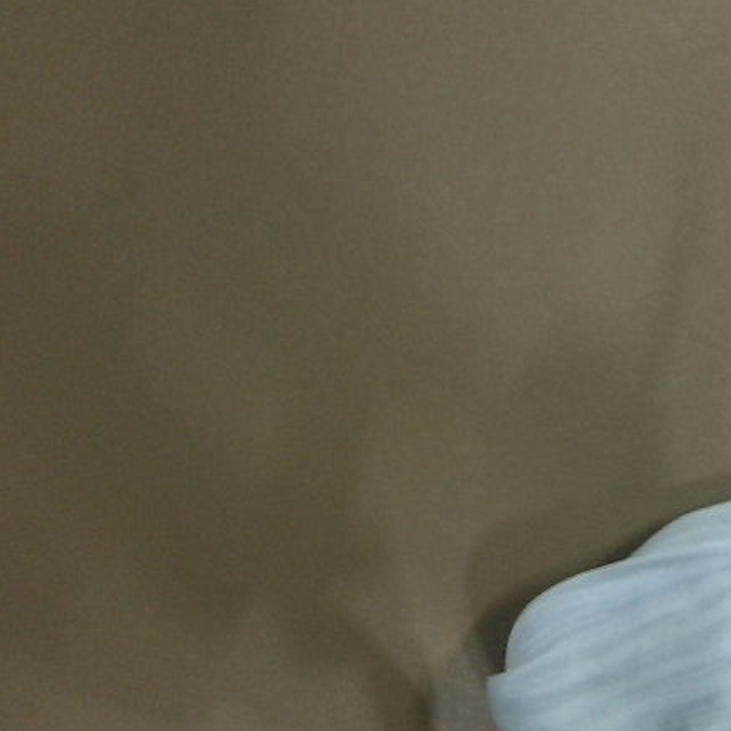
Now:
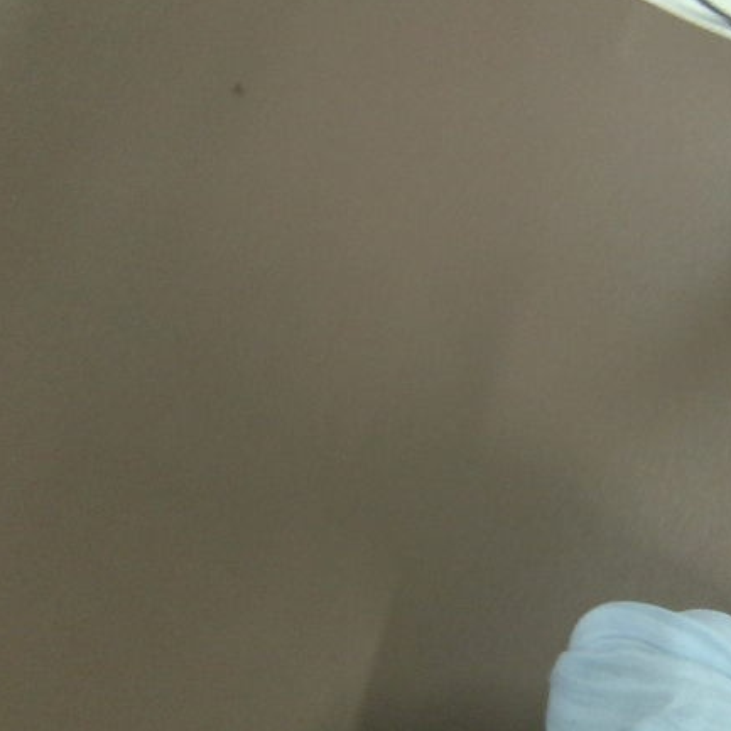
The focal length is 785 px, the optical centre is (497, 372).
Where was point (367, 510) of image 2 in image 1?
out of view
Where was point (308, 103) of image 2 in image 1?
out of view
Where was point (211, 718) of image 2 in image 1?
out of view
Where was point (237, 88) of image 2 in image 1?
out of view
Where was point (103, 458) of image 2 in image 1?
out of view
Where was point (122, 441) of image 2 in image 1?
out of view
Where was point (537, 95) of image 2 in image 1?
out of view
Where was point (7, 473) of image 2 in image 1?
out of view
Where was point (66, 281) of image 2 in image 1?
out of view
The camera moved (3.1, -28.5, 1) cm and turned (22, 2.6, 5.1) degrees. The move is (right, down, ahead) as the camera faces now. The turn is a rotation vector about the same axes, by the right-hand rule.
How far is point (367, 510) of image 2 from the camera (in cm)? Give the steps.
In image 1: out of view, so can't triangulate
Estimated depth ≈ 22.6 cm
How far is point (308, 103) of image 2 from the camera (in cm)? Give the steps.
In image 1: out of view, so can't triangulate
Estimated depth ≈ 26.3 cm
